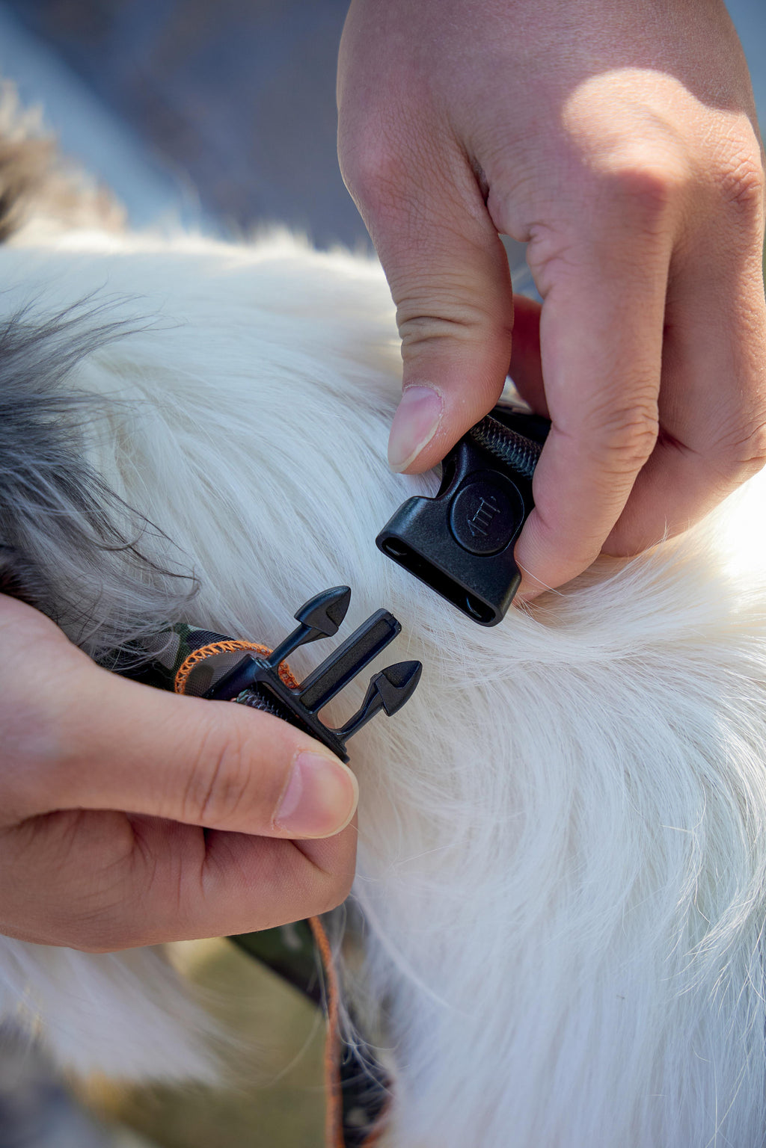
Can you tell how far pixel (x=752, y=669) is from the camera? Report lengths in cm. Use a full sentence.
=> The estimated depth of pixel (x=752, y=669) from the camera is 15.4 centimetres.
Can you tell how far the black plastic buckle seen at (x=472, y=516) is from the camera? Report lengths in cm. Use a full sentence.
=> The estimated depth of the black plastic buckle seen at (x=472, y=516) from the camera is 14.8 centimetres.
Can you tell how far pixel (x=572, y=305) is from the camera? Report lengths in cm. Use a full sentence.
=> The estimated depth of pixel (x=572, y=305) from the camera is 13.5 centimetres.
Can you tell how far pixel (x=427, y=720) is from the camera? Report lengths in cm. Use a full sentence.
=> The estimated depth of pixel (x=427, y=720) from the camera is 15.7 centimetres.
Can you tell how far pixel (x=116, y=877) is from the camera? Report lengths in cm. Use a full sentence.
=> The estimated depth of pixel (x=116, y=877) from the camera is 13.3 centimetres.
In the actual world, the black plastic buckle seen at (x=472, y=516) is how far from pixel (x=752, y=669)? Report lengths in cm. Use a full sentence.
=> The direct distance between the black plastic buckle seen at (x=472, y=516) and pixel (x=752, y=669) works out to 6.0 centimetres.
